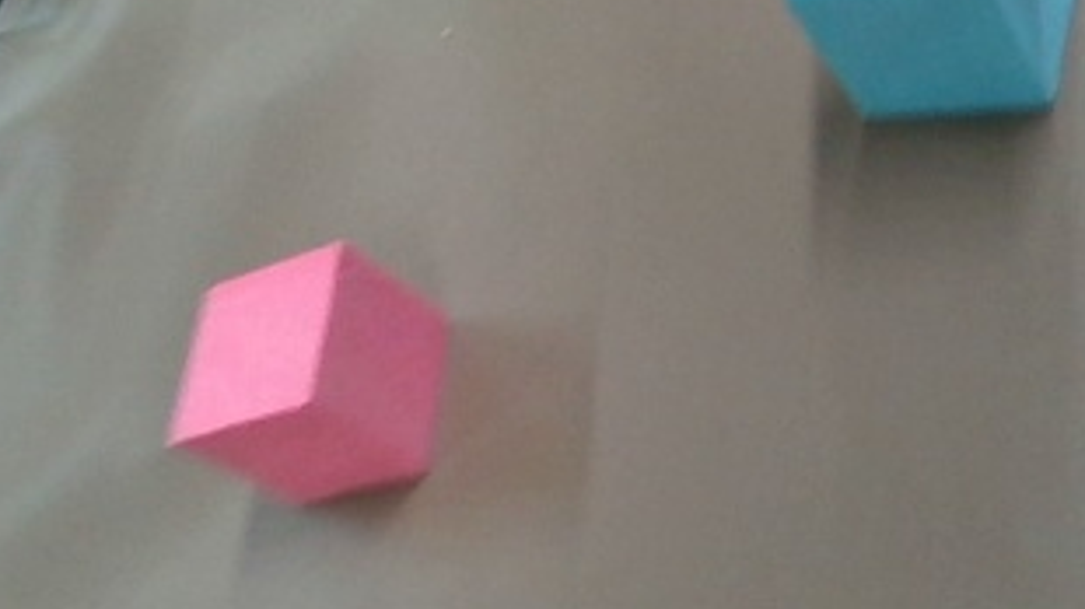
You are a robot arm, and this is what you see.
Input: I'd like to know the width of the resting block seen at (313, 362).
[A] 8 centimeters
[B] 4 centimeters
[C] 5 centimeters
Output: A
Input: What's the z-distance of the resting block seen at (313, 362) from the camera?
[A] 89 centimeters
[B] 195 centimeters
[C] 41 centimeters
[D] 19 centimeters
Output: C
